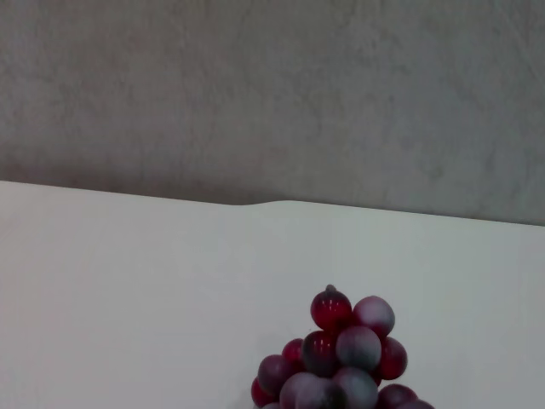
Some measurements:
The camera's distance to pixel (3, 139) comes out to 53 cm.
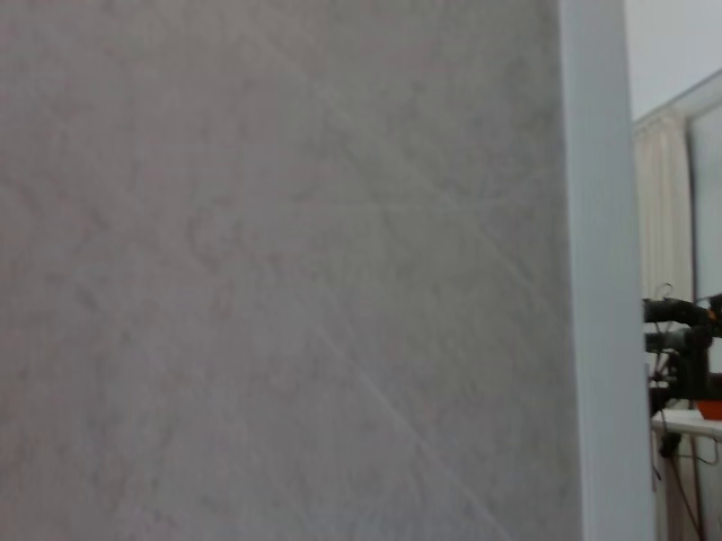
The camera's distance to the pale vertical post @ (592, 272) comes out to 52 cm.
